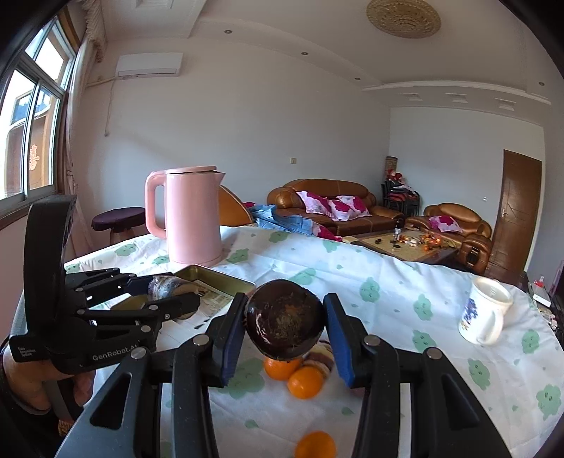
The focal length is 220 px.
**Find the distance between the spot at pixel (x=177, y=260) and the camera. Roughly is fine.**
18 inches.

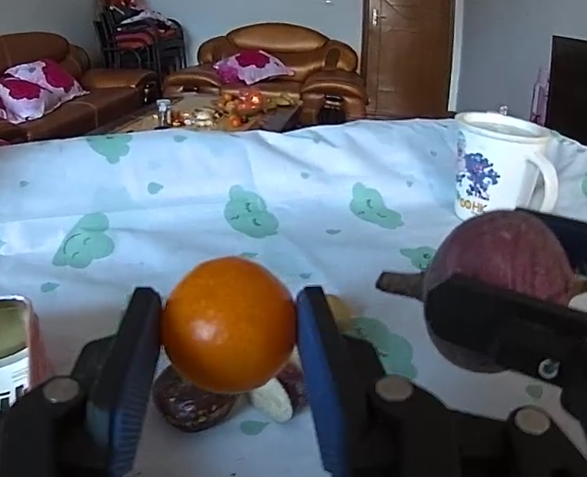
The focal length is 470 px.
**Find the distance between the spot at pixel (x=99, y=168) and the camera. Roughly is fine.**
15 inches.

